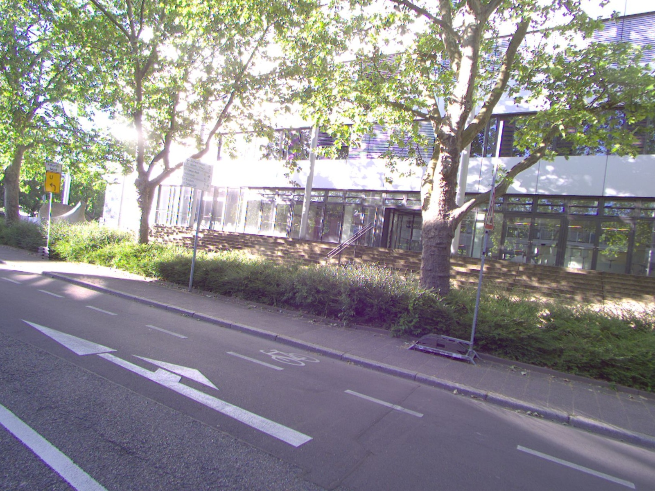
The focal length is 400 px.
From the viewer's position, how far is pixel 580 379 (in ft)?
22.2

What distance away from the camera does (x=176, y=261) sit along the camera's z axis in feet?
40.4

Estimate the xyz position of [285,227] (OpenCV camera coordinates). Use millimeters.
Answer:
(-3232, -1350, 31252)

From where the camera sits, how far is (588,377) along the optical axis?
22.4 ft

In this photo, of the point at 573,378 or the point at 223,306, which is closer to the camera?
the point at 573,378

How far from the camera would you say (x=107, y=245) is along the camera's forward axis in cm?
1425

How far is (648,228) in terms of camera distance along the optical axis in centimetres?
2376

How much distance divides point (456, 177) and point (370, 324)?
3570 mm

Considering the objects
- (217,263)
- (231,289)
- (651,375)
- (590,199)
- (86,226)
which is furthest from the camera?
(590,199)

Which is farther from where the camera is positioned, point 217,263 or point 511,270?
point 511,270

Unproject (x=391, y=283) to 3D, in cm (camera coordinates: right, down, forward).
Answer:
(147, 85, 933)

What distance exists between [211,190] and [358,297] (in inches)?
211

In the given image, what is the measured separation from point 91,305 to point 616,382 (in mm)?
9719

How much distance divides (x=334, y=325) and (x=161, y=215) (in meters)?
27.9

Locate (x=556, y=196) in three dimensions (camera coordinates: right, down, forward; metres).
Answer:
(10.33, -2.12, 18.80)

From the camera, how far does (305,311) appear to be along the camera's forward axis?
9648 millimetres

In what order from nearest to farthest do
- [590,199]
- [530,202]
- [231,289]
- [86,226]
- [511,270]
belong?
[231,289] < [511,270] < [86,226] < [590,199] < [530,202]

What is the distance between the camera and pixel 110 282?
11301 mm

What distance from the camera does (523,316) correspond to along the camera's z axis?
324 inches

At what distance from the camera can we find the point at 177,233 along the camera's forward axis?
23.6m

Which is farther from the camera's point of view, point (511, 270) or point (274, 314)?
point (511, 270)

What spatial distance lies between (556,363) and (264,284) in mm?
6539

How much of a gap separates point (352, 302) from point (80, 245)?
11014 mm
